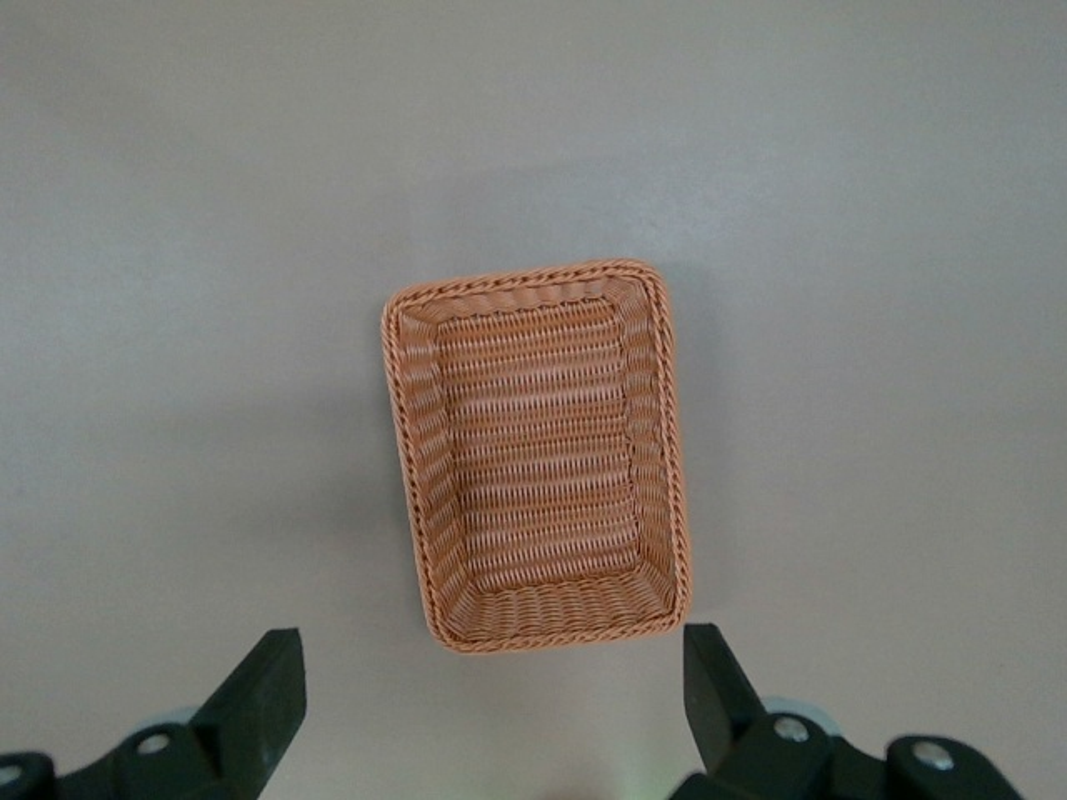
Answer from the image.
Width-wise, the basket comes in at 24.1 centimetres.
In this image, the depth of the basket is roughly 60.3 centimetres.
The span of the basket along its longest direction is 33.7 centimetres.
